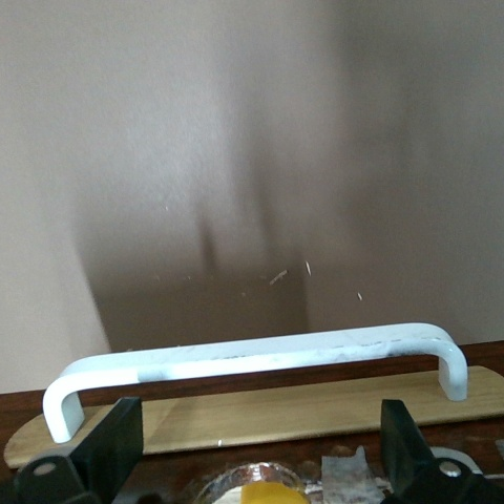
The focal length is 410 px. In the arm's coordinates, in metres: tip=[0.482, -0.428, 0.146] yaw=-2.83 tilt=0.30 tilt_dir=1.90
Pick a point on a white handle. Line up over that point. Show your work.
White handle: pixel (254, 363)
Where the gripper would land: (273, 261)
Offset right in the image ≈ -0.003 m
Offset up in the image ≈ 0.015 m (measured in the arm's xy plane; from this camera angle, the point appears below the landing spot)
Image right, in the arm's axes = (cos(yaw), sin(yaw)) = (cos(-2.83), sin(-2.83)) = (-0.952, -0.307)
Image up, in the arm's axes = (-sin(yaw), cos(yaw)) = (0.307, -0.952)
Move = offset right · image right + offset up · image up = -0.003 · (-0.952, -0.307) + 0.015 · (0.307, -0.952) = (0.007, -0.013) m
New position = tip + move = (0.482, -0.428) + (0.007, -0.013) = (0.489, -0.441) m
Distance to move = √(0.007² + (-0.013)²) = 0.015 m
Lined up to begin with (within 0.02 m)? 0.015 < 0.02, so yes
